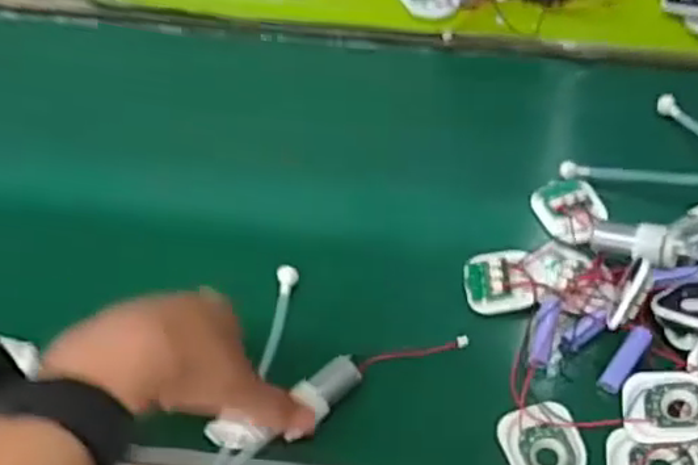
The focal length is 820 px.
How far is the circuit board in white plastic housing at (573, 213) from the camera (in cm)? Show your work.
Edges: (532, 212), (608, 212)
Physical span: about 5.7 cm
Apparent span = 608 - 532 = 76 px
Depth = focal length * physical span / apparent span = 820 * 5.7 / 76 = 61.5 cm
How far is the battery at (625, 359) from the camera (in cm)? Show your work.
Edges: (648, 327), (605, 393)
Physical span: about 5.2 cm
Apparent span = sqrt((648 - 605)^2 + (393 - 327)^2) = 79 px
Depth = focal length * physical span / apparent span = 820 * 5.2 / 79 = 54.0 cm
